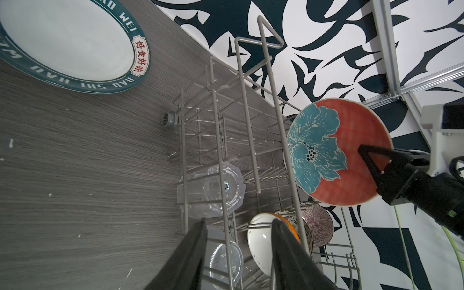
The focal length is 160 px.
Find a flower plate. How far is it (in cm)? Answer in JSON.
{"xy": [326, 150], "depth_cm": 37.6}
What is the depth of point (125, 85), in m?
0.273
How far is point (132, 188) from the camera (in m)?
0.256
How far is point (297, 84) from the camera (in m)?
0.676
